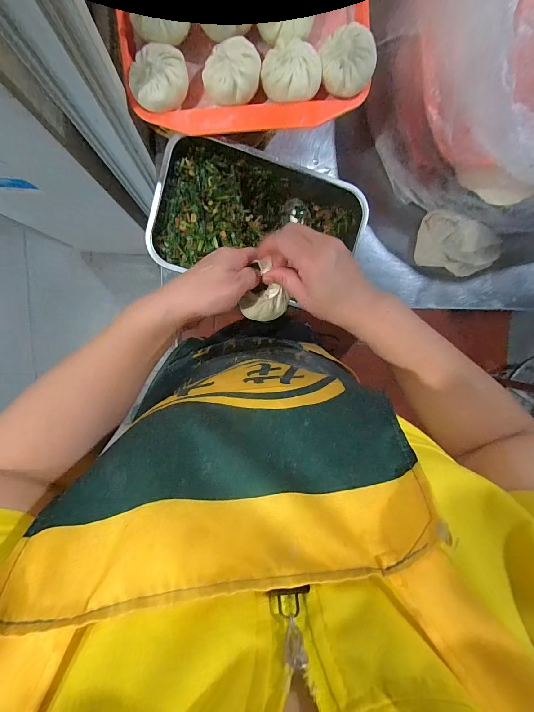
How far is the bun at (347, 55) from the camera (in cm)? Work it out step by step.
Edges: (350, 22), (350, 98)
Real size ≈ 8.8 cm
Size in the image = 98 - 22 = 76 px
Focal length ≈ 330 px
Distance from the camera = focal length * real size / size in the image = 330 * 8.8 / 76 = 38.2 cm
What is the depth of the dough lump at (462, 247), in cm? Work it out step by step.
Edges: (416, 234), (498, 257)
Real size ≈ 15.0 cm
Size in the image = sqrt((498 - 416)^2 + (257 - 234)^2) = 85 px
Distance from the camera = focal length * real size / size in the image = 330 * 15.0 / 85 = 58.2 cm
